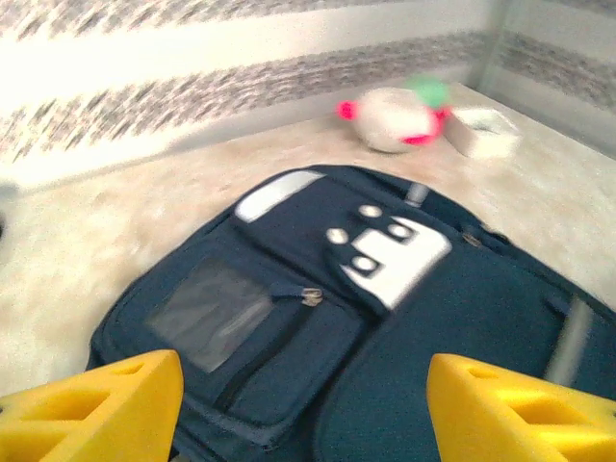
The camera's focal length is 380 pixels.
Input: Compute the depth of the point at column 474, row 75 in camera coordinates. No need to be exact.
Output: 840 millimetres
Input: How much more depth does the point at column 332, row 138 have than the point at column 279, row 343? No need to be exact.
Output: 360 millimetres
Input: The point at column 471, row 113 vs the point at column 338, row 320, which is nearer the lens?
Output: the point at column 338, row 320
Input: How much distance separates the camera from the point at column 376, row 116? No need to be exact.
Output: 550 millimetres
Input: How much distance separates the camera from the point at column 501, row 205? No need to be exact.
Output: 516 millimetres
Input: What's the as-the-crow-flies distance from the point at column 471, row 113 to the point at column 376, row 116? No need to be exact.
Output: 188 millimetres
